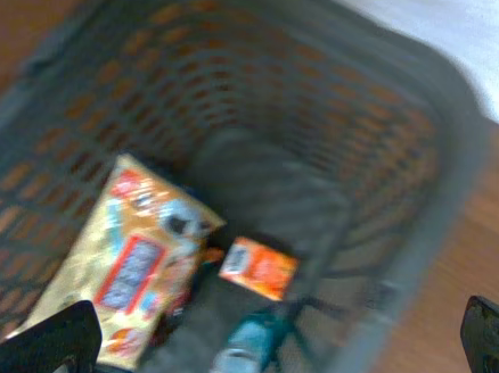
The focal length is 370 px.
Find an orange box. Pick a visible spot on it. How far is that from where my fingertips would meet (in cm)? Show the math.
Where the fingertips would meet: pixel (279, 318), depth ≈ 9.5 cm
Orange box: pixel (258, 267), depth ≈ 42.9 cm
Forward = object depth − fingertip depth = 42.9 − 9.5 = 33.4 cm
Right of the fingertips ≈ -2.8 cm
Down from the fingertips ≈ 5.9 cm
Distance = √(forward² + right² + down²) = √(33.4² + (-2.8)² + 5.9²) = 34.0 cm
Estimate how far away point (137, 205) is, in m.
0.383
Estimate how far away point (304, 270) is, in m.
0.454
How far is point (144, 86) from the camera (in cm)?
34.9
